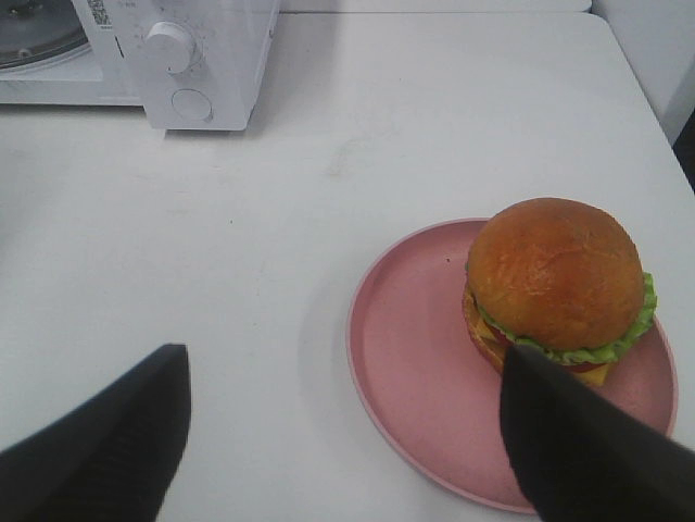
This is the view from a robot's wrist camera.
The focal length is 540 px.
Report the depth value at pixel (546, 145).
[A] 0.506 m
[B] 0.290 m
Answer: A
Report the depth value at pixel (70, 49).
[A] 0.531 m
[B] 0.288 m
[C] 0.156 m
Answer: A
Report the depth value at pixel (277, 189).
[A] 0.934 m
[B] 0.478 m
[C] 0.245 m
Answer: B
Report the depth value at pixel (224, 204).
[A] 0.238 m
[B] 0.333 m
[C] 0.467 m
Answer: C
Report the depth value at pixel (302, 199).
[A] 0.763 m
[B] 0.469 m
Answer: B
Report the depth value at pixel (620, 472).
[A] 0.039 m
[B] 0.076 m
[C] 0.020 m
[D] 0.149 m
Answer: B
